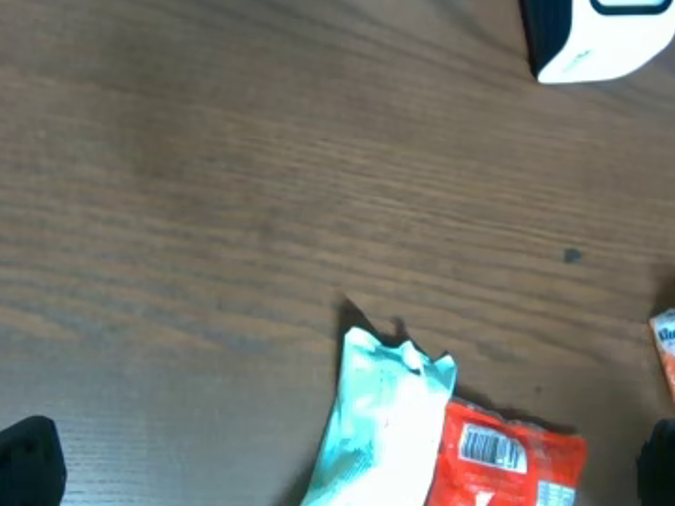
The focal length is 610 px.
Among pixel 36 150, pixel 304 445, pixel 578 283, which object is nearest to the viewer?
pixel 36 150

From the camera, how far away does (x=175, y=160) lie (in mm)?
356

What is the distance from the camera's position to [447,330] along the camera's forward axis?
0.396m

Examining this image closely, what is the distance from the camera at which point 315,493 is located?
0.341 meters

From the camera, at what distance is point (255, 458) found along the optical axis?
35.3 centimetres

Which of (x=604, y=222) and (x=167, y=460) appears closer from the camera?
(x=167, y=460)

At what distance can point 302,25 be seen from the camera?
1.273 feet

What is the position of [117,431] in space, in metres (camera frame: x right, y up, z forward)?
(-0.119, -0.097, 0.332)

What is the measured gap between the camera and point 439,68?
415 millimetres

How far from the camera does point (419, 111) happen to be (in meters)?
0.406

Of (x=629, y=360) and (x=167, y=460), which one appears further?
(x=629, y=360)

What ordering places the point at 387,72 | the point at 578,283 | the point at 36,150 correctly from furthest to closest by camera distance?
1. the point at 578,283
2. the point at 387,72
3. the point at 36,150

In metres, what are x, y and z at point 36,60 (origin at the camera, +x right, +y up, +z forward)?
(-0.168, 0.108, 0.338)

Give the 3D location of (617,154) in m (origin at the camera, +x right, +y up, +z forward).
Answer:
(0.211, 0.074, 0.453)

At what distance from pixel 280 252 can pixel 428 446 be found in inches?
5.68

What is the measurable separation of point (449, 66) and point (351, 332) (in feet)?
0.650

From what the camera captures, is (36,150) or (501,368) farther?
(501,368)

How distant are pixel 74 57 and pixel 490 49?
274mm

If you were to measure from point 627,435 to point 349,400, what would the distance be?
0.219 meters

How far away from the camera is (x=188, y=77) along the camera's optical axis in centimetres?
36.3

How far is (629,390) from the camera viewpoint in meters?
0.434

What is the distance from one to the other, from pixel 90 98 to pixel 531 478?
1.119ft

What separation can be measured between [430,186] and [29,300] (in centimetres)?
24.9
